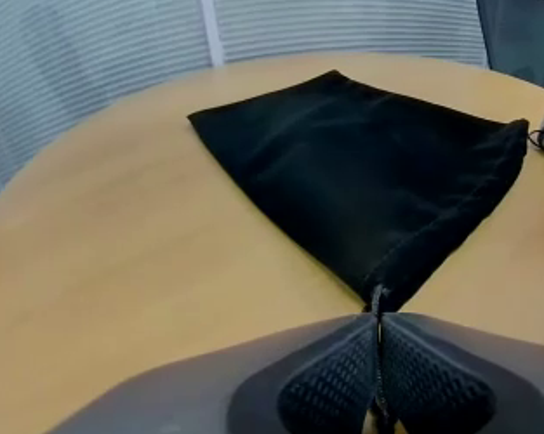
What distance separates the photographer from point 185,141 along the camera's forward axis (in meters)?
0.300

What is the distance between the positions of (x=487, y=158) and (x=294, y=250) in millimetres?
172

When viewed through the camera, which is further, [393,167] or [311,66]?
[311,66]

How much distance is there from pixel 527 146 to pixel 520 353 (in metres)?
0.234

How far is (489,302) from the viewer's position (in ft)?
0.298

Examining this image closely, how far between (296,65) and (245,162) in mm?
455

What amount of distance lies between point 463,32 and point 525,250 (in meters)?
1.073

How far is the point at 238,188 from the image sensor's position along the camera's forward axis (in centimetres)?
20.6

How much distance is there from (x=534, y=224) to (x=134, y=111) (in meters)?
0.576

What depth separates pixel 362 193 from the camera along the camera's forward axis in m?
0.164

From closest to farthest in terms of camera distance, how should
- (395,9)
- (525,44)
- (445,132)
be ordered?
(445,132) < (525,44) < (395,9)

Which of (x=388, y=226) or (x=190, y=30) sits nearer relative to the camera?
(x=388, y=226)

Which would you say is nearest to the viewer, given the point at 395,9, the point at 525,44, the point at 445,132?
the point at 445,132

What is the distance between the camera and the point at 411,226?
0.436 ft

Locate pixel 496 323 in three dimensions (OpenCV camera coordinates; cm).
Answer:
(9.2, 5.2, 8.3)

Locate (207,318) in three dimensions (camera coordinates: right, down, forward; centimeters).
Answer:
(-3.2, 4.8, 13.0)

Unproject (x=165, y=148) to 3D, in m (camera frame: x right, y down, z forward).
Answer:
(-0.120, -0.073, 0.297)

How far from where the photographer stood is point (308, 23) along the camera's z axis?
0.693 m

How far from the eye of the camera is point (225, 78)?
53.0 cm

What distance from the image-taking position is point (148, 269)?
0.538 feet

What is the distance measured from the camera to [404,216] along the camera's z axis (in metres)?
0.140

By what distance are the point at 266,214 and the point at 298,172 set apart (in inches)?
1.81

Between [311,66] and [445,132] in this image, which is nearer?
[445,132]
